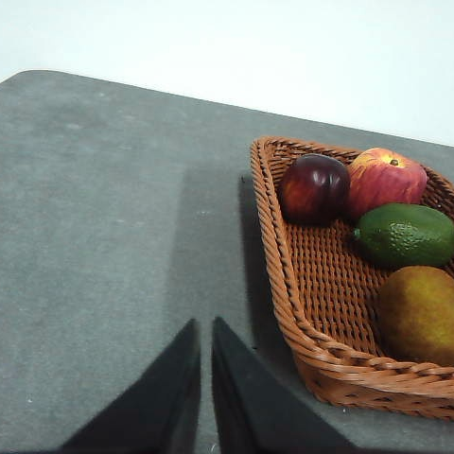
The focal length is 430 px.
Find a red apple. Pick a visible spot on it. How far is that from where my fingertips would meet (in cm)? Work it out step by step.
Where the fingertips would meet: pixel (210, 330), depth ~ 12.3 cm
Red apple: pixel (385, 177), depth ~ 37.1 cm
Forward = object depth - fingertip depth = 37.1 - 12.3 = 24.8 cm
Right of the fingertips ~ 15.3 cm
Down from the fingertips ~ -7.3 cm
Straight-line distance = sqrt(forward**2 + right**2 + down**2) = sqrt(24.8**2 + 15.3**2 + (-7.3)**2) = 30.0 cm
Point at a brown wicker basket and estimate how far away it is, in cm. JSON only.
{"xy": [324, 288], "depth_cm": 32.3}
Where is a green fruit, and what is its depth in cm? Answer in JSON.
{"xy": [398, 235], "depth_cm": 33.4}
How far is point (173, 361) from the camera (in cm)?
9.6
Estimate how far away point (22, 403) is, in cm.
21.3
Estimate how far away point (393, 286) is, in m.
0.28
